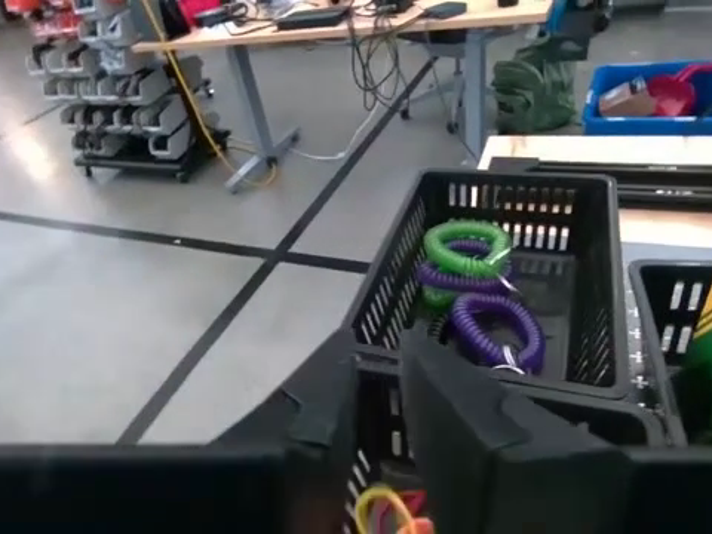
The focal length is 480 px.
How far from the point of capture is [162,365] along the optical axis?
164.8 cm

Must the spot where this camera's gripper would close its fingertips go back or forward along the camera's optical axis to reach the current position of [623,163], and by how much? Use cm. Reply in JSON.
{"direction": "forward", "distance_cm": 48.9}

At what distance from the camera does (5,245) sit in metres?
2.538

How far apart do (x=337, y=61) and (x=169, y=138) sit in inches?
78.83

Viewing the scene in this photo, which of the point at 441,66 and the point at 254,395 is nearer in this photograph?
the point at 254,395

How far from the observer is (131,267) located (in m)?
2.173

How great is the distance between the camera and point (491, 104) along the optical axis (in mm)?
2595

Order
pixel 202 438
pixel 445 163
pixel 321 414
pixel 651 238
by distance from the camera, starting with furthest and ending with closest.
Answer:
pixel 445 163 > pixel 202 438 > pixel 651 238 > pixel 321 414

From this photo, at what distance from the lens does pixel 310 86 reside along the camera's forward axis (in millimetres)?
3709

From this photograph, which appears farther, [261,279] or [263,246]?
[263,246]

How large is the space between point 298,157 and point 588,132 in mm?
1522

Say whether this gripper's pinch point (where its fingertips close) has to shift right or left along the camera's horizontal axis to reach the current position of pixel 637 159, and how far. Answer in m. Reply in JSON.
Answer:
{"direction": "right", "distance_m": 0.345}

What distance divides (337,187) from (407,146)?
1.647ft

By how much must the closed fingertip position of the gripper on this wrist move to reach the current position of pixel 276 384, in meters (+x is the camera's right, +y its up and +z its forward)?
(-0.256, -0.350, 1.388)

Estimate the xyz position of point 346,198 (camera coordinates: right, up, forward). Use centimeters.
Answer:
(-5.0, 33.3, 233.3)

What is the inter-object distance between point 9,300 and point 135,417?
115.0cm

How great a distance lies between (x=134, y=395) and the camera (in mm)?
1557

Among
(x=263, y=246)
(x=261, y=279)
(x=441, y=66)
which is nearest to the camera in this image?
(x=261, y=279)

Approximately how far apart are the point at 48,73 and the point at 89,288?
1.391 m

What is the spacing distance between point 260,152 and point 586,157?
2.272 m

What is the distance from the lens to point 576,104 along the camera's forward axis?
2619mm

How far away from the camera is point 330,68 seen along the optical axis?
3.948 meters

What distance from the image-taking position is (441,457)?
7.7 cm

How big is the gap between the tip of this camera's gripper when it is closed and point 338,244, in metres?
1.937

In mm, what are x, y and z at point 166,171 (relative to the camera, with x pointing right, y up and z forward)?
(-1098, 554, 2739)

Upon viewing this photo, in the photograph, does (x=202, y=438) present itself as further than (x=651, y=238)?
Yes

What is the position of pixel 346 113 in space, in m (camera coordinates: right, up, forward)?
(-0.067, 1.007, 3.161)
